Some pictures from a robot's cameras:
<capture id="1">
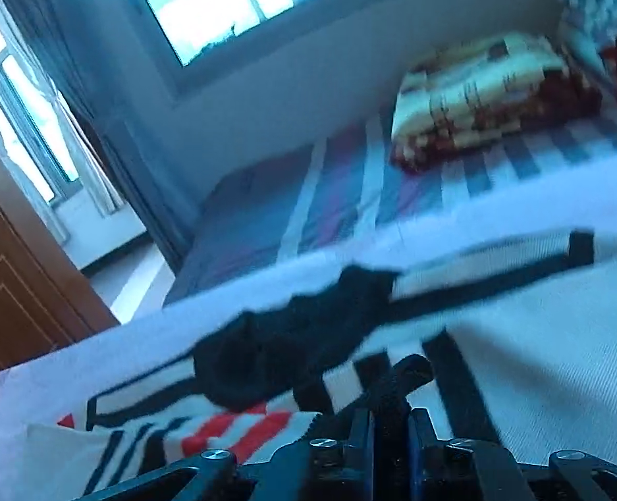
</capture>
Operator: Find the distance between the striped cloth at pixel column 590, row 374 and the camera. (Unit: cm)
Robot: 16.7
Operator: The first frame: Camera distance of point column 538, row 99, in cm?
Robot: 95.1
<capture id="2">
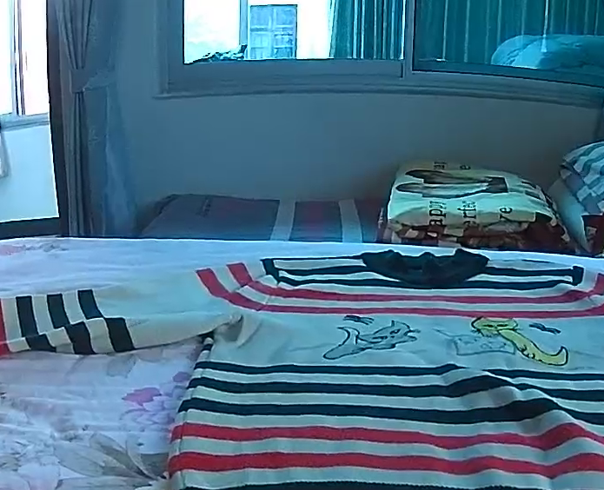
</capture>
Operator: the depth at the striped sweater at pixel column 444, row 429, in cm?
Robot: 44.9
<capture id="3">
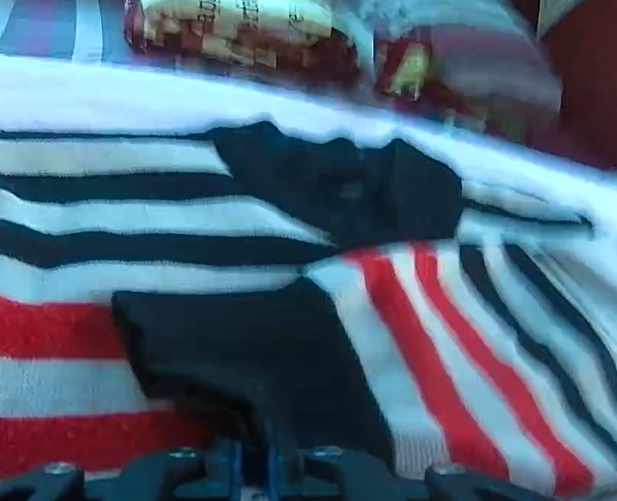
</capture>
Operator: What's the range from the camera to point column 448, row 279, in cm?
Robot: 24.7
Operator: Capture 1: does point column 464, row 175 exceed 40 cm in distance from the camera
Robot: Yes
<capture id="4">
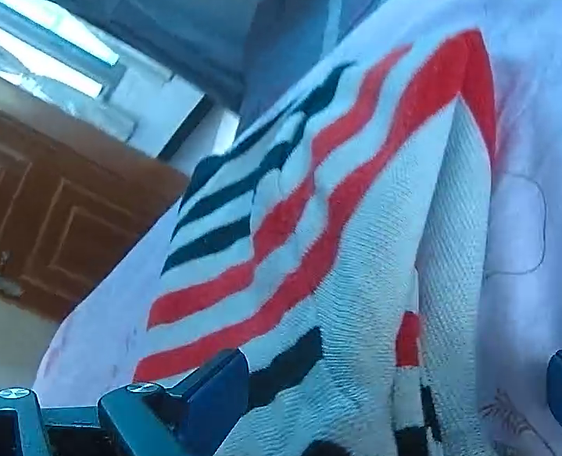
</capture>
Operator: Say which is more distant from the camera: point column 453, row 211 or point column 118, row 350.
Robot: point column 118, row 350
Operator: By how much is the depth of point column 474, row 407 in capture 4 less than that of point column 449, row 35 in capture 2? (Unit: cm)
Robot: 211.0
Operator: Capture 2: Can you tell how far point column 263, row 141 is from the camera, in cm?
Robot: 222.9
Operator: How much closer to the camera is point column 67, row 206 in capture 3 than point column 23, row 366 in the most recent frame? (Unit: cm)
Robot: 200.4
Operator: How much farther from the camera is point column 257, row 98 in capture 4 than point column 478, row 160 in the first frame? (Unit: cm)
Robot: 43.4
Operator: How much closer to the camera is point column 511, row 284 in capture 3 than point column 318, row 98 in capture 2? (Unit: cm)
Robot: 191.5
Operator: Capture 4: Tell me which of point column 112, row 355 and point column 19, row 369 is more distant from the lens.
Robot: point column 19, row 369
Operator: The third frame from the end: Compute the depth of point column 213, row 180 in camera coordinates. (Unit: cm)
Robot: 227.4
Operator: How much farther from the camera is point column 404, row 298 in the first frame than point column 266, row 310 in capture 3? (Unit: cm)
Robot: 10.3
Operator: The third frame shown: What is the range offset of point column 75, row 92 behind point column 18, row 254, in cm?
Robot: 10.5
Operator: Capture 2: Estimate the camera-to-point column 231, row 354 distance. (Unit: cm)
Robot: 56.5
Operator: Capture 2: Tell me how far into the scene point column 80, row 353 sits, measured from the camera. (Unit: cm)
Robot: 57.4
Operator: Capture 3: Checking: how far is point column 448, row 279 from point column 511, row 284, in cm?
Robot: 4.6
